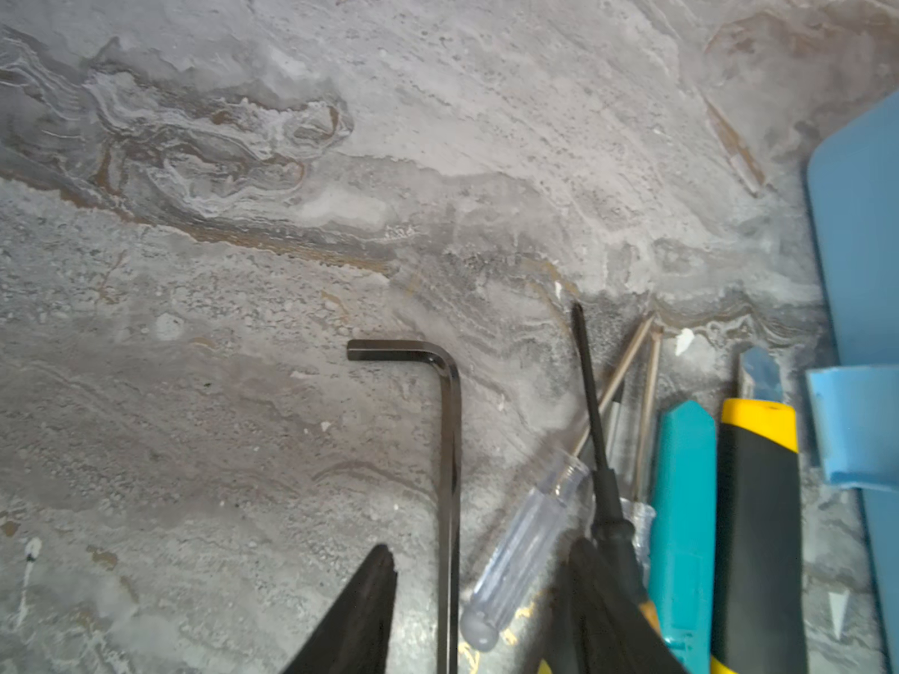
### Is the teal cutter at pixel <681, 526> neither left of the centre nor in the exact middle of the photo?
yes

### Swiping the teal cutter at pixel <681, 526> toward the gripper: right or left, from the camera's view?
left

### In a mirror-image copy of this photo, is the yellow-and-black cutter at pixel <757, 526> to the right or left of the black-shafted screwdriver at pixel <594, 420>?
left

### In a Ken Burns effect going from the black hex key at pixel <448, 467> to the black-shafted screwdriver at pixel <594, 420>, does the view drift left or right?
right

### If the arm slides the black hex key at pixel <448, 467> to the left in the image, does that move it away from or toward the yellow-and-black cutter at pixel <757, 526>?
away from

